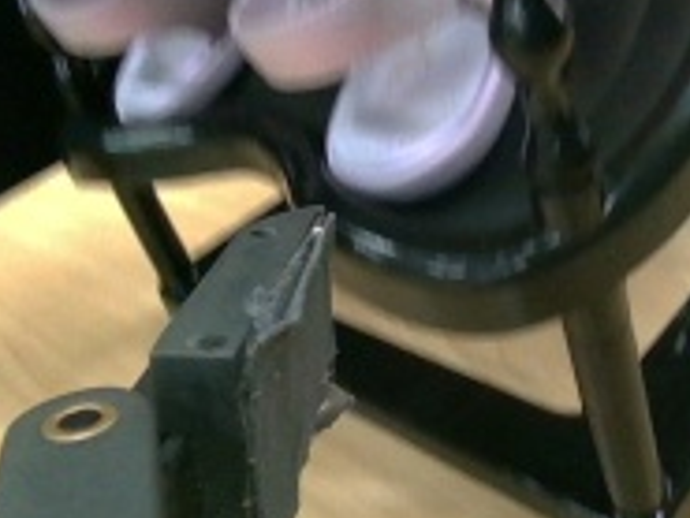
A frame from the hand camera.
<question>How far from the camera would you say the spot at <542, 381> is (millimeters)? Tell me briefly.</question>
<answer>About 280 mm from the camera.</answer>
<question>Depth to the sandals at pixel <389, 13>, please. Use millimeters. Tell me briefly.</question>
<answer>The camera is 169 mm from the sandals at pixel <389, 13>.</answer>
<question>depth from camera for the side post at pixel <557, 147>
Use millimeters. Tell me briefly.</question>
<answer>It's about 155 mm away.</answer>
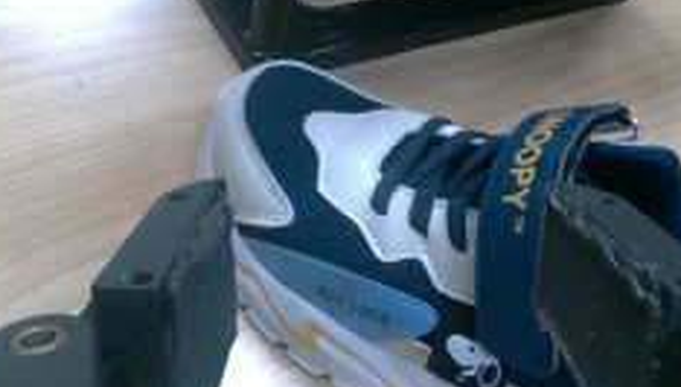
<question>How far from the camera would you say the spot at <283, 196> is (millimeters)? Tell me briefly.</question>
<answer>About 195 mm from the camera.</answer>
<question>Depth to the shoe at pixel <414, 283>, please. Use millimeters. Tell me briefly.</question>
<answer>The camera is 181 mm from the shoe at pixel <414, 283>.</answer>
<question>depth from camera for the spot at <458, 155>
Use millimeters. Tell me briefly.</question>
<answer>It's about 196 mm away.</answer>
